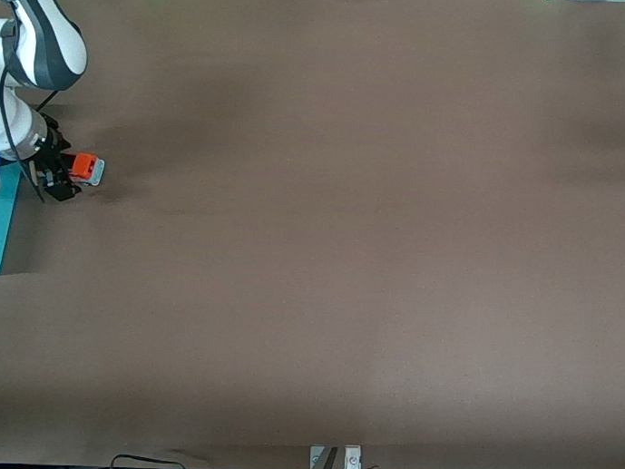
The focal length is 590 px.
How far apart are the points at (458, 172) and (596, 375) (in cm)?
42.2
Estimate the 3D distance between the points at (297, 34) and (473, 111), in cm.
39.1
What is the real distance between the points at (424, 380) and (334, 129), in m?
0.489
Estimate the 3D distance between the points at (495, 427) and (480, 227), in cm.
34.2
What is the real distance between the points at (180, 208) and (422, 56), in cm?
56.0
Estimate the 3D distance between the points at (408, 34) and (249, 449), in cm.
83.1
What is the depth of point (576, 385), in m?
0.997
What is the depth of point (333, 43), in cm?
120.9
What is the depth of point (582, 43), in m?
1.205
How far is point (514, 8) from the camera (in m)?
1.234
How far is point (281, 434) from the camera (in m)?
0.972
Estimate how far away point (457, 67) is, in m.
1.188
